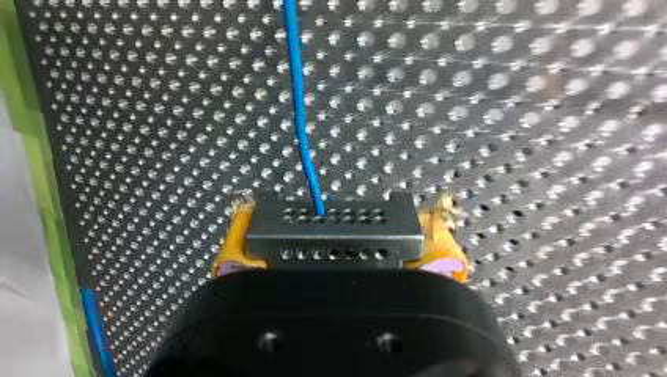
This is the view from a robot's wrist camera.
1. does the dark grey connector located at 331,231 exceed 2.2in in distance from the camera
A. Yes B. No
A. Yes
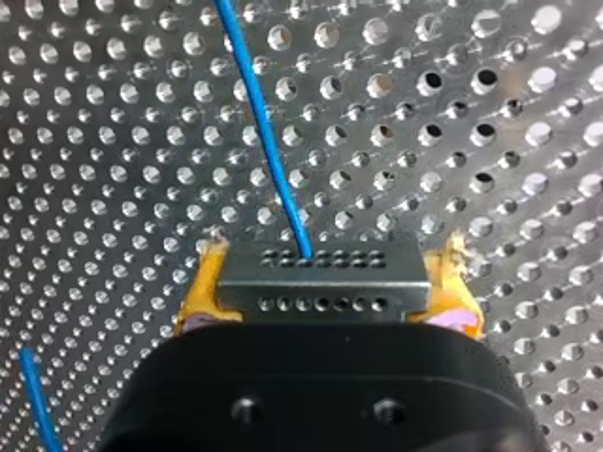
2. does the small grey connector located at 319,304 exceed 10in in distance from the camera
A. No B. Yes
A. No
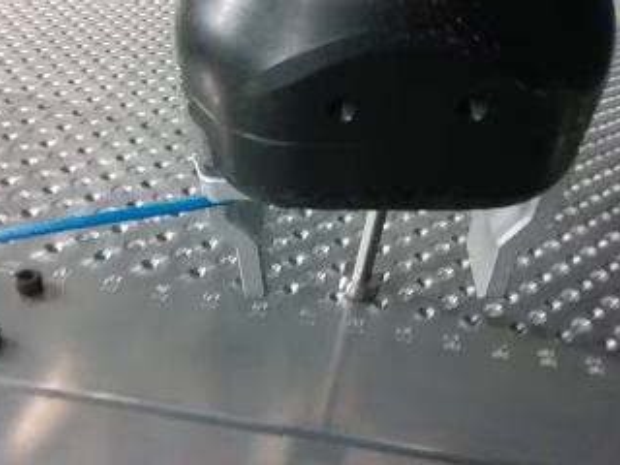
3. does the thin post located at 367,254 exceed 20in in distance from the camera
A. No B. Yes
A. No
